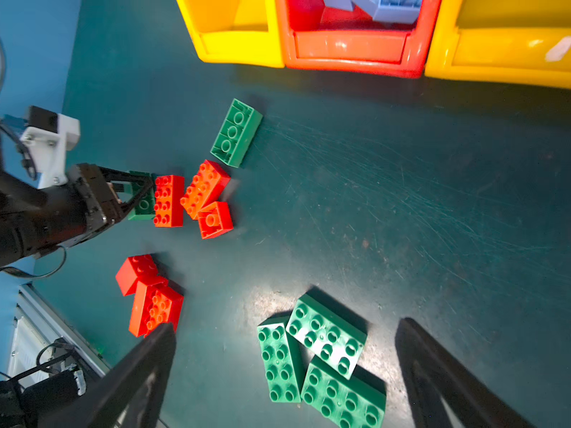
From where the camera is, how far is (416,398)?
0.087 m

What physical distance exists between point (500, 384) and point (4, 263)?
0.397 m

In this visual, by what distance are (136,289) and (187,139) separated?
19.6 cm

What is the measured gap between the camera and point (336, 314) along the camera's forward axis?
0.753 ft

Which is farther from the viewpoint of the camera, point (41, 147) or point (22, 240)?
point (41, 147)

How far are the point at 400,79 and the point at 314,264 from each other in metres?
0.174

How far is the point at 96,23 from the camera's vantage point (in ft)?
1.439

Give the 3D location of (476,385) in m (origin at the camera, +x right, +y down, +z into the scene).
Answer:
(0.049, 0.042, 0.067)

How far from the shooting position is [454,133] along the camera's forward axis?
193 mm

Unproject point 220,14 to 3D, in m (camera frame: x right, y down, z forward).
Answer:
(-0.075, -0.213, 0.260)

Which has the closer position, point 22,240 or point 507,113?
point 507,113

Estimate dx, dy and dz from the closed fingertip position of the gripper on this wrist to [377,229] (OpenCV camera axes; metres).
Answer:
(0.086, -0.033, 0.118)

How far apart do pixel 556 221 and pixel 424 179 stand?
0.080 metres

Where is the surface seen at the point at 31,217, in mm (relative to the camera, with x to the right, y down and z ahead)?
(-231, 3, 208)

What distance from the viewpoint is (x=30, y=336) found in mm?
493

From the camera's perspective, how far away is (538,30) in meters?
0.138

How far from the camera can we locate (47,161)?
244 millimetres

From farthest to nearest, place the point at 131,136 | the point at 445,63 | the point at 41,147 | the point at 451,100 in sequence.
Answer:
the point at 131,136 > the point at 41,147 > the point at 451,100 > the point at 445,63

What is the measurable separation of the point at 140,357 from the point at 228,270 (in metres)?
0.211

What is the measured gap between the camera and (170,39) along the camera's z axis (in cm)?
34.1

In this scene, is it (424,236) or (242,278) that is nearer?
(424,236)

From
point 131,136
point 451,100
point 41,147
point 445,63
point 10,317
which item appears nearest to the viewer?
point 445,63

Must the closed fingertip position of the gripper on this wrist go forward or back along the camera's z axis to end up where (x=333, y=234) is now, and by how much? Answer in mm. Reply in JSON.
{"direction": "forward", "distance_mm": 135}

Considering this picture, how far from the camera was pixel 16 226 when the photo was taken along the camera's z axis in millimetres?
199

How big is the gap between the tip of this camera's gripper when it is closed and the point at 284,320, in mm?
152

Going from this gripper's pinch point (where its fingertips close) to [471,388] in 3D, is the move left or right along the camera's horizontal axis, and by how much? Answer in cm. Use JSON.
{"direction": "right", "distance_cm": 5.3}

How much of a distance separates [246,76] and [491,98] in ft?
0.775
